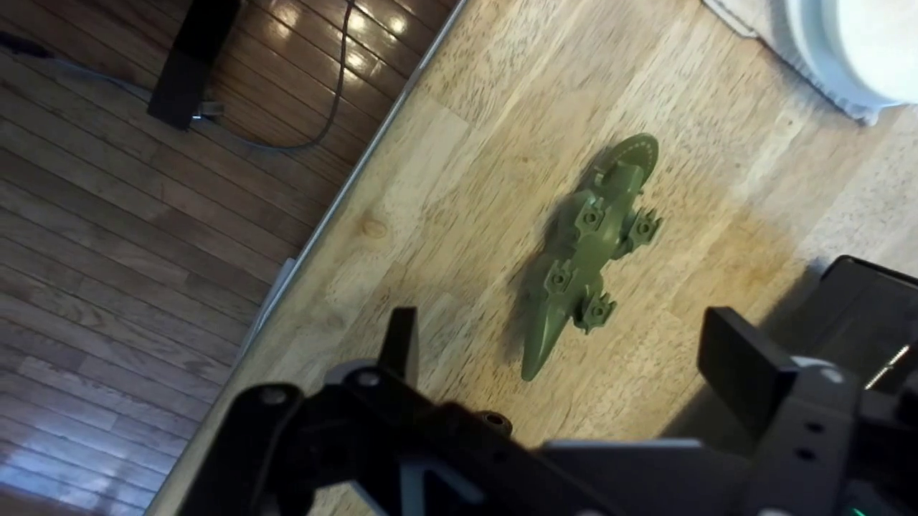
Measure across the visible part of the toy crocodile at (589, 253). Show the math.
Physical size ≈ 16.5 cm
Endpoints: (522, 376), (653, 138)
Size in pixels = √((653 - 522)² + (376 - 138)²) = 272 px
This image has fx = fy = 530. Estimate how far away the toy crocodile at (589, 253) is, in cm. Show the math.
Distance from the camera = focal length × physical size / size in pixels = 530 × 16.5 / 272 = 32.2 cm
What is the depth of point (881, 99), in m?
0.33
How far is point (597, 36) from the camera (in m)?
0.32
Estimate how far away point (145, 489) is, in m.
1.40
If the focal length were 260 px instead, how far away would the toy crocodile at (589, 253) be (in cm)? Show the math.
Distance from the camera = focal length × physical size / size in pixels = 260 × 16.5 / 272 = 15.8 cm
